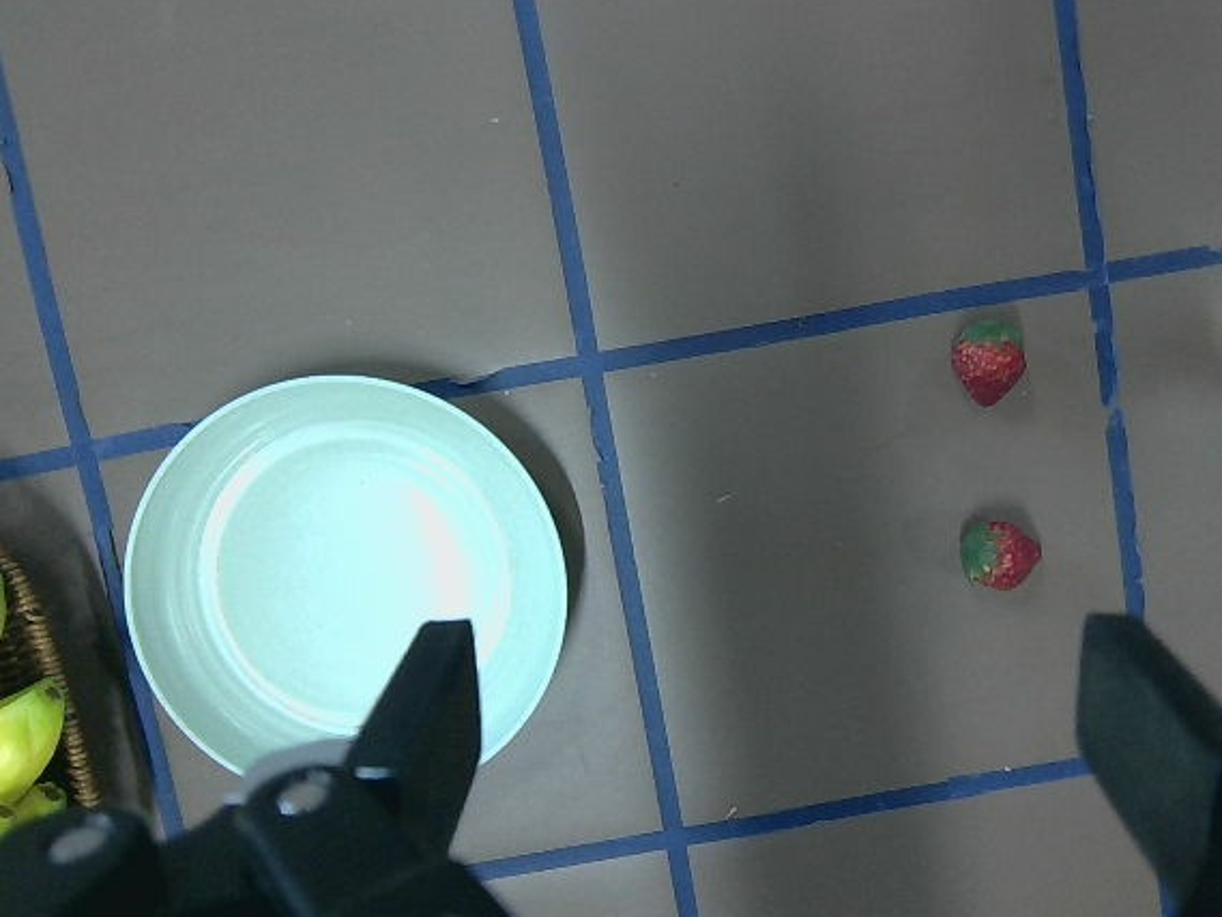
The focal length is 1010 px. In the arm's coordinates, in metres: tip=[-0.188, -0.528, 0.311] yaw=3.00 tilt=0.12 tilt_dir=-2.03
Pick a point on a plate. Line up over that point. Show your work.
Plate: pixel (331, 514)
Spot straight below the gripper: (720, 423)
Error right in the image ≈ -0.174 m
Error up in the image ≈ -0.038 m
Image right, in the arm's axes = (cos(yaw), sin(yaw)) = (cos(3.00), sin(3.00)) = (-0.990, 0.141)
Image up, in the arm's axes = (-sin(yaw), cos(yaw)) = (-0.141, -0.990)
Move = error right · image right + error up · image up = -0.174 · (-0.990, 0.141) + (-0.038) · (-0.141, -0.990) = (0.178, 0.013) m
Goal = tip + move = (-0.188, -0.528) + (0.178, 0.013) = (-0.010, -0.515) m
Length of the move = √(0.178² + 0.013²) = 0.178 m
Lined up to begin with (within 0.02 m)? 0.178 ≥ 0.02, so no
